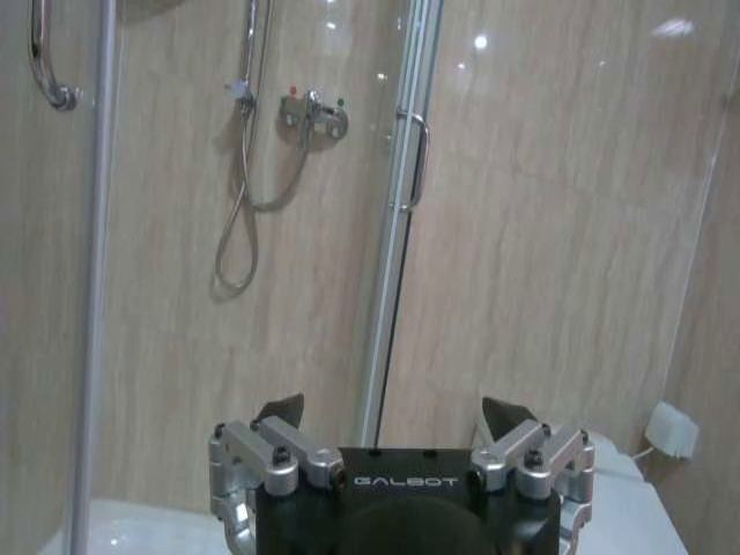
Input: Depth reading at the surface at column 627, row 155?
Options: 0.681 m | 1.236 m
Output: 1.236 m
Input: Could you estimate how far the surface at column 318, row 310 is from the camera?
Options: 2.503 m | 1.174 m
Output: 1.174 m
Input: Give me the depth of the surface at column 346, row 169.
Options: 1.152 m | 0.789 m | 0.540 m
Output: 1.152 m
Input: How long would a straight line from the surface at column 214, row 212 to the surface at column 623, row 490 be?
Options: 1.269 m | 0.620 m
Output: 1.269 m
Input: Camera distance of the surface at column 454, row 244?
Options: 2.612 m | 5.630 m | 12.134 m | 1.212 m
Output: 1.212 m
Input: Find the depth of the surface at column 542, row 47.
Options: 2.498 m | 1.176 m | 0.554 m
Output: 1.176 m
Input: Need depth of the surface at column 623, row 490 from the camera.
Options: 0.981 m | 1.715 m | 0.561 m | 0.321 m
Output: 0.981 m
